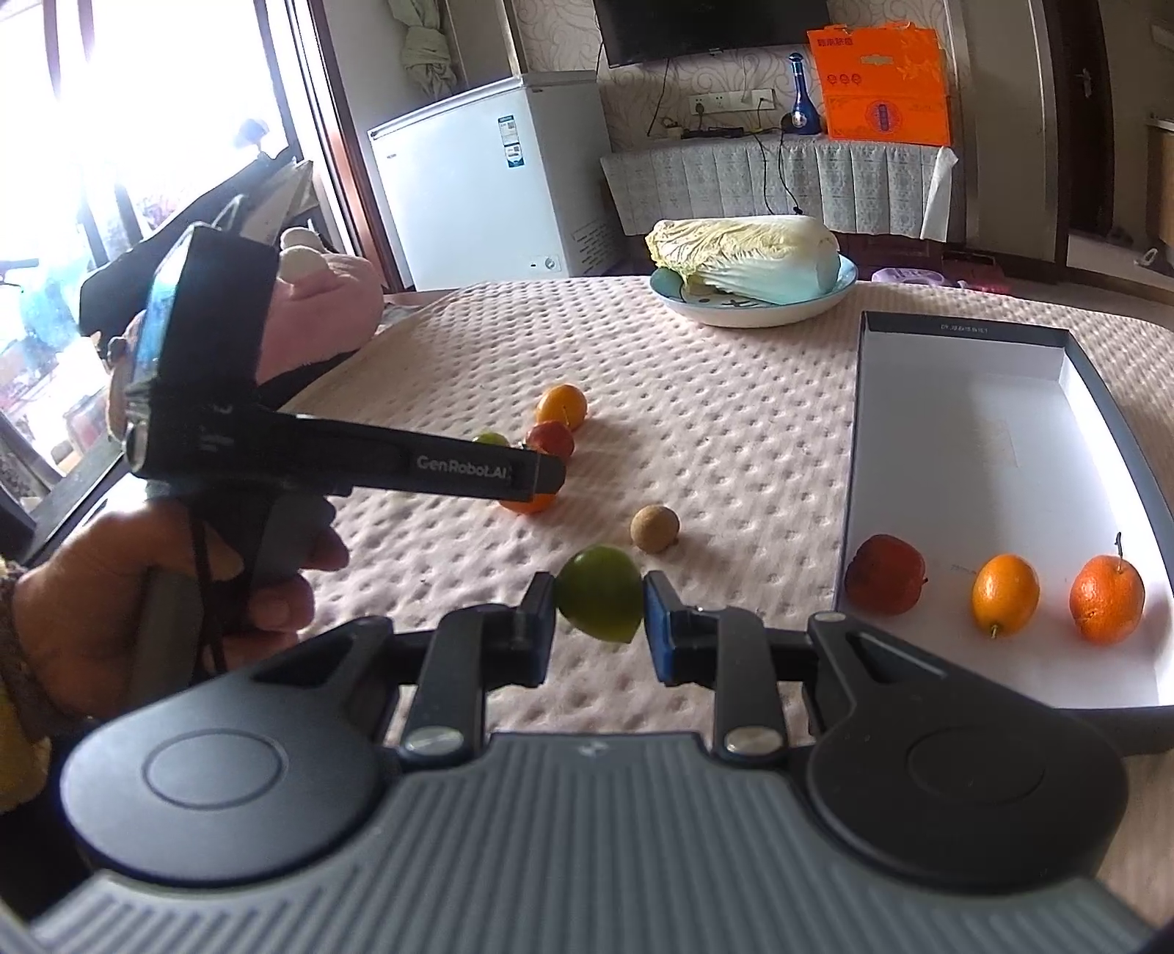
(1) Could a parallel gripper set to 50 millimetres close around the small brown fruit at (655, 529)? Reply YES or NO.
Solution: YES
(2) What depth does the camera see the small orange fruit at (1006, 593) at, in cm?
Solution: I'd say 16.2 centimetres.
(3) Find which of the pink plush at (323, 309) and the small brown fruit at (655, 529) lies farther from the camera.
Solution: It would be the pink plush.
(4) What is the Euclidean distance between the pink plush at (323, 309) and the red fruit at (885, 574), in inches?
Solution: Best guess: 23.2 inches.
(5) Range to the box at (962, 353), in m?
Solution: I'd say 0.328 metres.
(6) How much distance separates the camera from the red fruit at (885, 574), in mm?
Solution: The red fruit at (885, 574) sits about 190 millimetres away.
